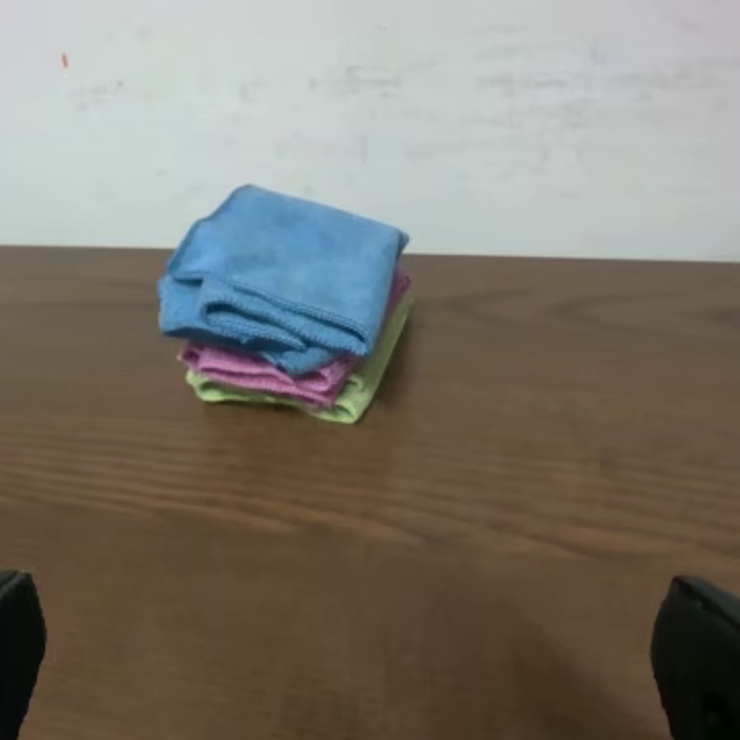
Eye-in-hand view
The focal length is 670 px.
Question: Which direction, left or right, would you tug the green cloth seen at (216, 391) to get it nearer the middle of the image?
Answer: Right.

Question: After exchanging the two side halves of this picture, would the right half contain the part of the green cloth seen at (216, 391)?
Answer: Yes.

